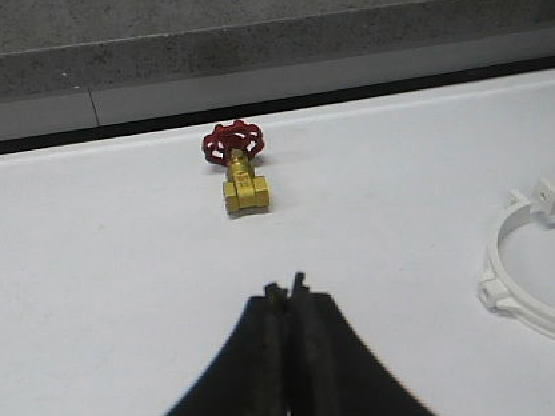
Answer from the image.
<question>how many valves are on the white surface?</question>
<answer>just one</answer>
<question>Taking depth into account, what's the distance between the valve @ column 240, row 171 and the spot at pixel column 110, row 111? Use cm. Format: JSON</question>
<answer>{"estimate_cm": 15.2}</answer>
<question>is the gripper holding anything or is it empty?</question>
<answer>it's empty</answer>
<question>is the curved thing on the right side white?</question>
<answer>yes, it's white</answer>
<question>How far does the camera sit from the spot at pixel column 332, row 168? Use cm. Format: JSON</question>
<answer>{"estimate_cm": 55.6}</answer>
